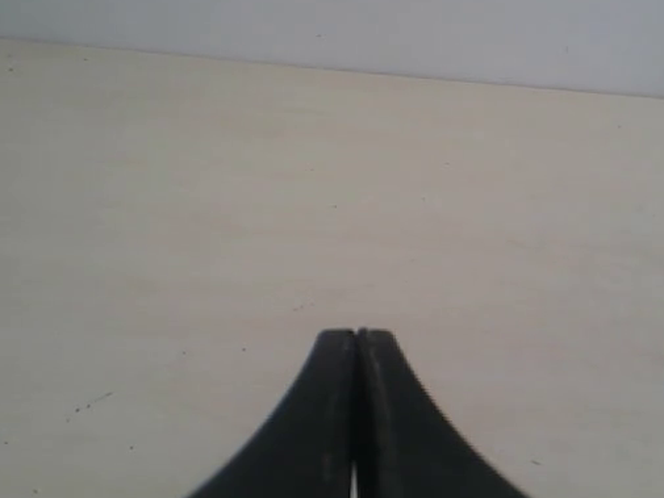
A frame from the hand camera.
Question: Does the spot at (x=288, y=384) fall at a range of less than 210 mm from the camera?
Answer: No.

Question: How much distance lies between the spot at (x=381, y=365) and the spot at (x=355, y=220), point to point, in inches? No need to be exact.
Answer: 14 in.

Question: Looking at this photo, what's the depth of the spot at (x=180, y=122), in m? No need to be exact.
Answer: 0.55 m.

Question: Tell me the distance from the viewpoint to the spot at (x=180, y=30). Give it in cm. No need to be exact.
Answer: 63 cm.

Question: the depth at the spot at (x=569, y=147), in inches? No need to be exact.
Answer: 22 in.

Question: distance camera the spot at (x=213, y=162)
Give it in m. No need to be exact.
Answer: 0.50 m.

